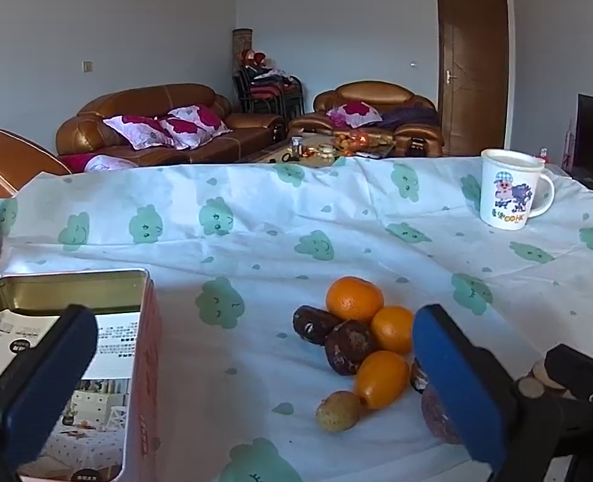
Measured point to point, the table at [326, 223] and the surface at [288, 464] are 331mm apart.
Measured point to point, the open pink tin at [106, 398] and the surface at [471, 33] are 4686mm apart.
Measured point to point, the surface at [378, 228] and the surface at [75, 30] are 2940mm apart.
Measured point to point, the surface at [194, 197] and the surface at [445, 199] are 372mm apart.
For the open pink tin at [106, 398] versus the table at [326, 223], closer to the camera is the open pink tin.
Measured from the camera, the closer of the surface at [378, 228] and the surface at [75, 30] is the surface at [378, 228].
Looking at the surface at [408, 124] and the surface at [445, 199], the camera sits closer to the surface at [445, 199].
